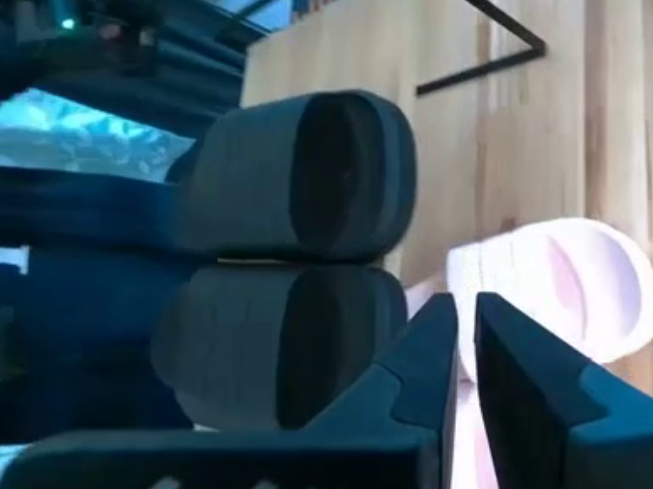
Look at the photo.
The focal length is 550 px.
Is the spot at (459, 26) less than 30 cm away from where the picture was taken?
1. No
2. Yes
1.
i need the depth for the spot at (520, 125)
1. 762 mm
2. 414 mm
2.
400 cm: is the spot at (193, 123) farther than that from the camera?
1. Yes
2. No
2.
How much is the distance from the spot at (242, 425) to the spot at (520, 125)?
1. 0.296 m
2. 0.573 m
1.
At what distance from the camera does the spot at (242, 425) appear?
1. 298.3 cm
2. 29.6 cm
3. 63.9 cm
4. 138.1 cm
2.
